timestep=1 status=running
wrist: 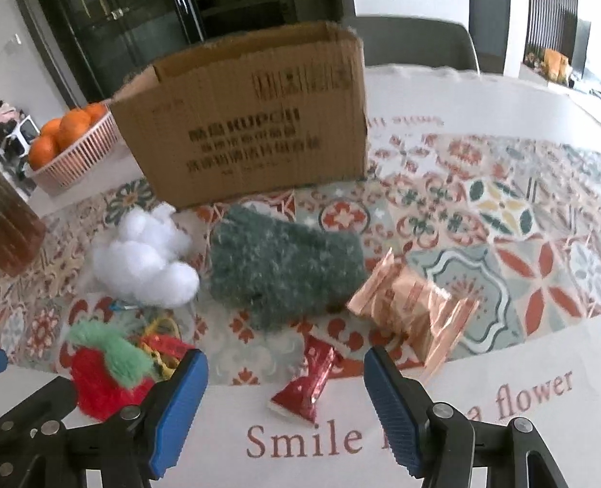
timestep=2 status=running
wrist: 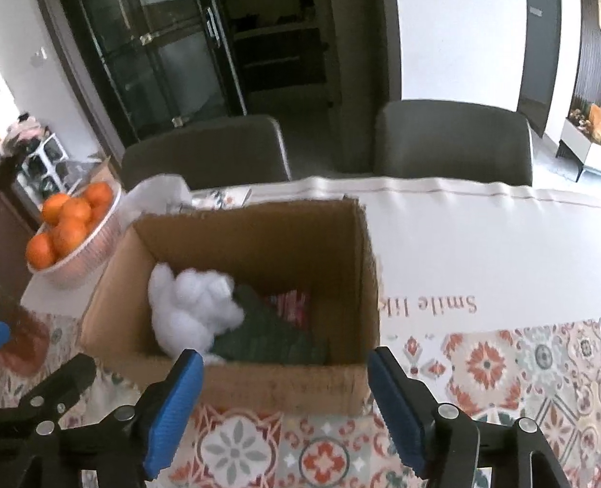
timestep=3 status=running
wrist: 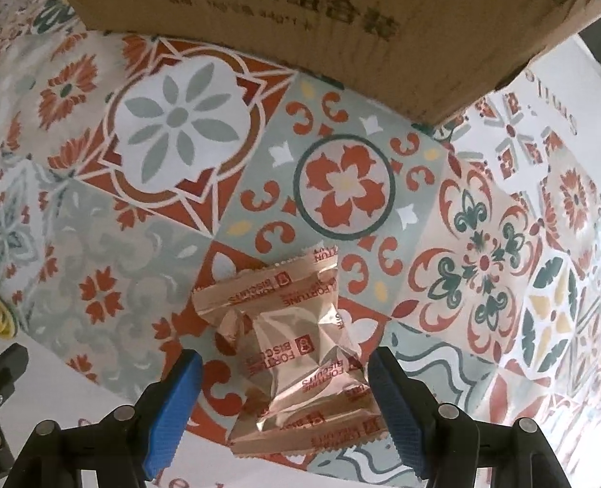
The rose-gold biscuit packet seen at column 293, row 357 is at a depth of 10 cm.
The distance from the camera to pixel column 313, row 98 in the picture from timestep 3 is 14 cm.
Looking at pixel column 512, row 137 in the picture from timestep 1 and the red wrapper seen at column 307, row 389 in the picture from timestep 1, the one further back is pixel column 512, row 137 in the picture from timestep 1.
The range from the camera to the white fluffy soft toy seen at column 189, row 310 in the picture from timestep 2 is 25 cm.
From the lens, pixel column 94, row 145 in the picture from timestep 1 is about 44 cm away.
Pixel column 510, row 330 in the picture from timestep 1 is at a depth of 19 cm.
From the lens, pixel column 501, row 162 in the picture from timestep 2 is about 50 cm away.
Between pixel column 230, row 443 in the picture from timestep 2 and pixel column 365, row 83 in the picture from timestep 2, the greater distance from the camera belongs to pixel column 365, row 83 in the picture from timestep 2.
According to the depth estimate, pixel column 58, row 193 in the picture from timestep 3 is 12 cm from the camera.
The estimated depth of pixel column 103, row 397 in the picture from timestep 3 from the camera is 12 cm.
